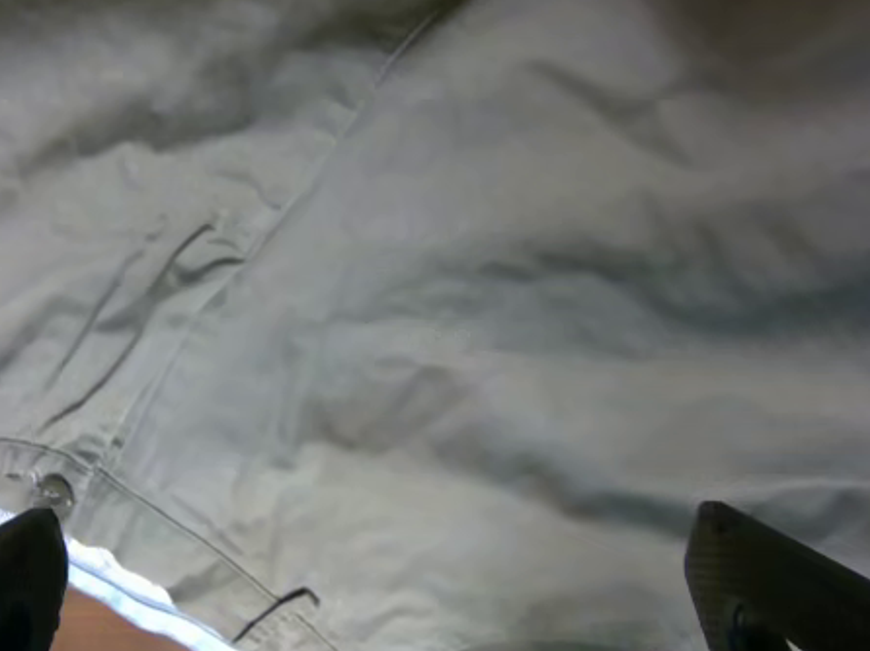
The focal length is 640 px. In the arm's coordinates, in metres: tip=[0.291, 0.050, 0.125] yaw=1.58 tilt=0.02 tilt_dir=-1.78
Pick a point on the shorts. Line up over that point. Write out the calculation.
Shorts: pixel (494, 310)
Spot straight below the gripper: (381, 264)
Error right in the picture ≈ 0.041 m
Error up in the picture ≈ -0.016 m
Picture right, in the arm's axes = (cos(yaw), sin(yaw)) = (cos(1.58), sin(1.58)) = (-0.009, 1.000)
Picture up, in the arm's axes = (-sin(yaw), cos(yaw)) = (-1.000, -0.009)
Move = error right · picture right + error up · picture up = 0.041 · (-0.009, 1.000) + (-0.016) · (-1.000, -0.009) = (0.016, 0.041) m
Goal = tip + move = (0.291, 0.050) + (0.016, 0.041) = (0.307, 0.091) m
Distance to move = √(0.016² + 0.041²) = 0.044 m
Lined up before the move (within 0.02 m)? 0.044 ≥ 0.02, so no
